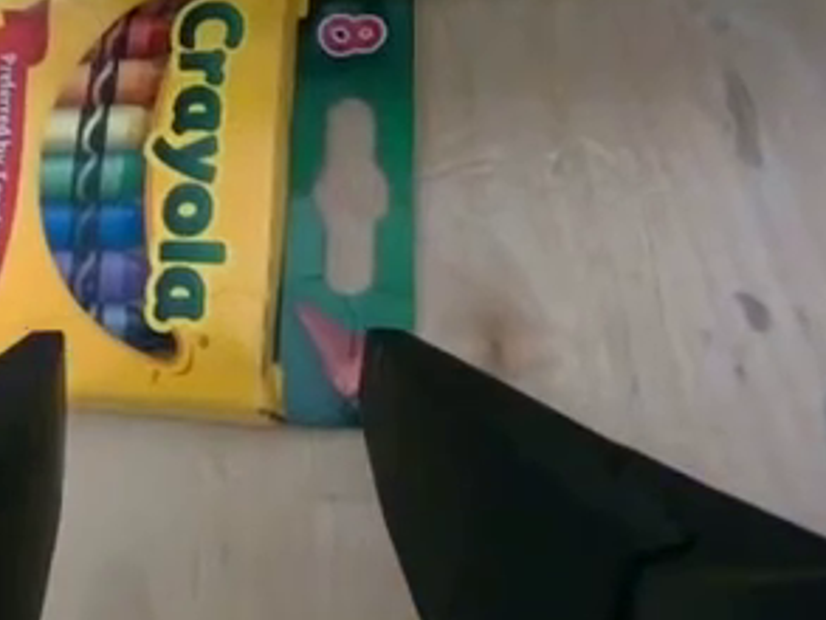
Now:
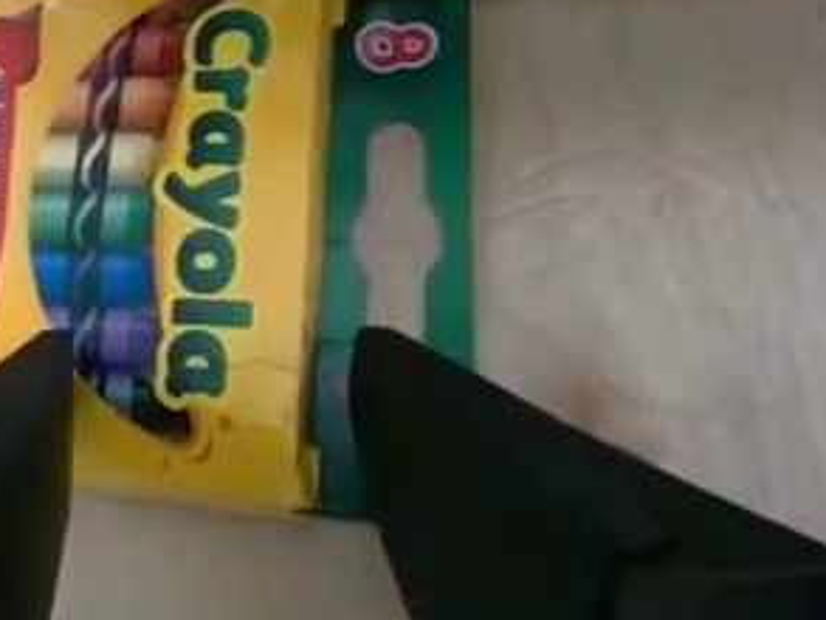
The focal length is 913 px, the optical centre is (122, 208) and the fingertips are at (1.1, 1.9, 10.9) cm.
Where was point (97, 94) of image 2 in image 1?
[96, 74]
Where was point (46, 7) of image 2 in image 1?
[53, 0]
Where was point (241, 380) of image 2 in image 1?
[217, 306]
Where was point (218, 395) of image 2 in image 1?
[197, 319]
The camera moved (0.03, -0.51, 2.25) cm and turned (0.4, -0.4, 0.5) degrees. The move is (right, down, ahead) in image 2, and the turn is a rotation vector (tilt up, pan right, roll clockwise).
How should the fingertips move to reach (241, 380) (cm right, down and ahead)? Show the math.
Match in image 1: (217, 306)
Lens distortion: small
With the camera's turn undone = (217, 306) rotated by (-0.4, 0.4, -0.5) degrees = (224, 312)
Disparity in y = 312 - 380 = -68 px
Pixels from centre = 312 - 208 = 104 px
Depth = (focal length * move down - pixels from centre * move ahead) / disparity = (913 * (-0.51) - 104 * 2.25) / (-68) = (-465.63 - 234) / (-68) = -699.63 / (-68) = 10.3 cm
Right of the camera = (x - centre x) * depth / focal length = (241 - 122) * 10.3 / 913 = 1.3 cm
Down from the camera = (y - centre y) * depth / focal length = (380 - 208) * 10.3 / 913 = 1.9 cm
From the fingertips = (right, down, depth) - fingertips = (1.3, 1.9, 10.3) - (1.1, 1.9, 10.9) = (0.2, 0.0, -0.6) cm
Would the fingertips close on that exact spot? yes
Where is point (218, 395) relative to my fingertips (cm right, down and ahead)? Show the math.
Match in image 1: (197, 319)
Lens distortion: small
With the camera's turn undone = (197, 319) rotated by (-0.4, 0.4, -0.5) degrees = (204, 325)
Disparity in y = 325 - 395 = -70 px
Pixels from centre = 325 - 208 = 117 px
Depth = (focal length * move down - pixels from centre * move ahead) / disparity = (913 * (-0.51) - 117 * 2.25) / (-70) = (-465.63 - 263.25) / (-70) = -728.88 / (-70) = 10.4 cm
Right of the camera = (x - centre x) * depth / focal length = (218 - 122) * 10.4 / 913 = 1.1 cm
Down from the camera = (y - centre y) * depth / focal length = (395 - 208) * 10.4 / 913 = 2.1 cm
From the fingertips = (right, down, depth) - fingertips = (1.1, 2.1, 10.4) - (1.1, 1.9, 10.9) = (0.0, 0.2, -0.5) cm
Would the fingertips close on that exact spot? yes
